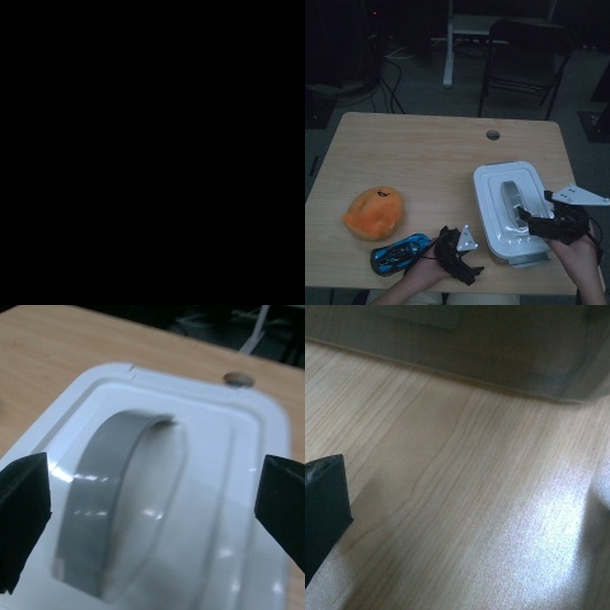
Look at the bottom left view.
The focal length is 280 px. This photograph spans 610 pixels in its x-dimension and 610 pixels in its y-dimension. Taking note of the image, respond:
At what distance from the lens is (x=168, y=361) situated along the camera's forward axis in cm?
49.5

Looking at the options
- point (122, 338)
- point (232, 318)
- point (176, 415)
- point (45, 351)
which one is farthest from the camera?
point (232, 318)

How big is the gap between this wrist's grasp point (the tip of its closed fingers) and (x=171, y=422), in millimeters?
82

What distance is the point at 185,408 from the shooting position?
0.210 metres

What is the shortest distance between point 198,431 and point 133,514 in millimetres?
80

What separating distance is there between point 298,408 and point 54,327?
0.489 m

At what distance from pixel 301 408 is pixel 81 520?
0.408 meters

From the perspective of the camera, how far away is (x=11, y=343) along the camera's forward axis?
517 millimetres

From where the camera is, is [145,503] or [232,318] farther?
[232,318]

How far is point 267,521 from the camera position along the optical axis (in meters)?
0.096

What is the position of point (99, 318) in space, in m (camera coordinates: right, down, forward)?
(-0.117, -0.308, 0.599)

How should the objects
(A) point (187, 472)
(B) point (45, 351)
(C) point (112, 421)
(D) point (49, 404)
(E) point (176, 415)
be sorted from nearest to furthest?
(C) point (112, 421) < (A) point (187, 472) < (E) point (176, 415) < (D) point (49, 404) < (B) point (45, 351)

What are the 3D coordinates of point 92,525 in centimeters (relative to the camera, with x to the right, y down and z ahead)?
(-2.6, 2.9, 11.5)

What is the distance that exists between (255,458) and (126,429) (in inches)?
3.59

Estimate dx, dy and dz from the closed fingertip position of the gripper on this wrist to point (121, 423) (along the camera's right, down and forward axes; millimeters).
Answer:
(-14, -24, 28)

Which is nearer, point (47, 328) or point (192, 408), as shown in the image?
point (192, 408)

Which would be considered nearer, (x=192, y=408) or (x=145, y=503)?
(x=145, y=503)

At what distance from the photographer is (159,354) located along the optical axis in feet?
1.675

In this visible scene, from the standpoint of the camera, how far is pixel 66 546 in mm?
116

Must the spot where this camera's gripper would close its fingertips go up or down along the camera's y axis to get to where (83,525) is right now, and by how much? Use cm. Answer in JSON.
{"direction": "down", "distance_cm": 2.3}

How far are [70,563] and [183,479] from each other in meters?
0.081

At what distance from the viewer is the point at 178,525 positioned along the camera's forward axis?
5.92 inches

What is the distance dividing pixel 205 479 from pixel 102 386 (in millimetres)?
117

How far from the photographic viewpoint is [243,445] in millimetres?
188

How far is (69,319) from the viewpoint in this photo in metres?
0.590

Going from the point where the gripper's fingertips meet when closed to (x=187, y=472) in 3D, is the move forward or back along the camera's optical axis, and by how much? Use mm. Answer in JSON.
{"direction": "forward", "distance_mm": 59}

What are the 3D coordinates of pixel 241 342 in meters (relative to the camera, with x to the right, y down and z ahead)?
(0.578, -0.749, 1.855)
